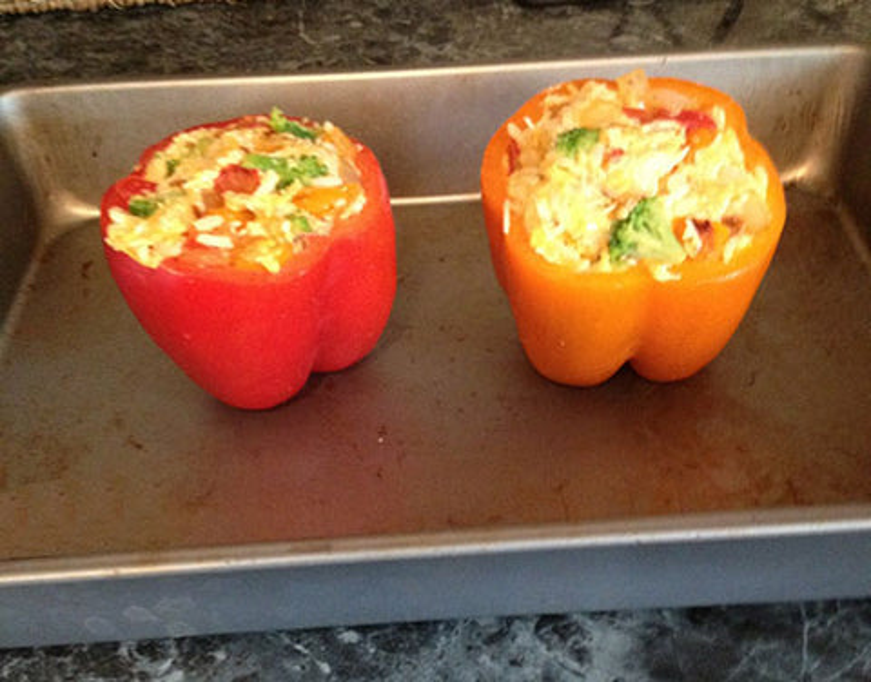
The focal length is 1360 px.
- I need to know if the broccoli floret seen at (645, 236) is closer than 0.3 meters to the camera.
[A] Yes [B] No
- B
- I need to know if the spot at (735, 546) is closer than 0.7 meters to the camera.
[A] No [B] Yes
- B
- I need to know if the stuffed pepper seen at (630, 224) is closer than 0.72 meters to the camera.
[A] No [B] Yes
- B
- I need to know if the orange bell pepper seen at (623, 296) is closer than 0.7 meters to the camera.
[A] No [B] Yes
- B
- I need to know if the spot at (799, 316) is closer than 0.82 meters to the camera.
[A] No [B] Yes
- B
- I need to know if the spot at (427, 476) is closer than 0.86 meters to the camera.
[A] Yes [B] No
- A
